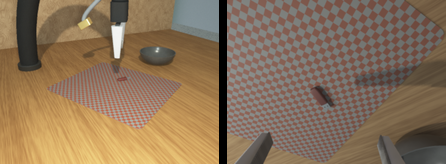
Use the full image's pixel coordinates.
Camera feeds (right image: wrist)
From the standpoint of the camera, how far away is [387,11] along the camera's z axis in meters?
0.152

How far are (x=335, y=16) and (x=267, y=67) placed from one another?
12.0 cm

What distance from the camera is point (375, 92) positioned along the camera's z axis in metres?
0.210

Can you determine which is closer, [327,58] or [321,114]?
[327,58]

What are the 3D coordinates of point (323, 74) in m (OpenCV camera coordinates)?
(-0.020, -0.012, 0.194)

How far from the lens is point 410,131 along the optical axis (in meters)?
0.256

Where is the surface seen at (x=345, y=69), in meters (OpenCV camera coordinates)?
(0.013, -0.019, 0.189)

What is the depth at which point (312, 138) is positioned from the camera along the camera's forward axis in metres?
0.269

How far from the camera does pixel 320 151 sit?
0.290 metres

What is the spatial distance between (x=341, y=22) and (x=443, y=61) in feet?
0.507

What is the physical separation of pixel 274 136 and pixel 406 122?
26.6cm

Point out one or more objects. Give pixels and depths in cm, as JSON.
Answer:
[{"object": "USB stick", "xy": [320, 97], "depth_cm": 20.6}]

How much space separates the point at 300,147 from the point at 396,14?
0.302 metres

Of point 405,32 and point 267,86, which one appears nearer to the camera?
point 405,32

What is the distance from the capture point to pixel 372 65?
0.186 meters

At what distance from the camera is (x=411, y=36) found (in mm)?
165

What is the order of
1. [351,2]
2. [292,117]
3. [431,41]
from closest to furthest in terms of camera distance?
[351,2], [431,41], [292,117]

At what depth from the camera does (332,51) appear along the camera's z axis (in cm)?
17.6
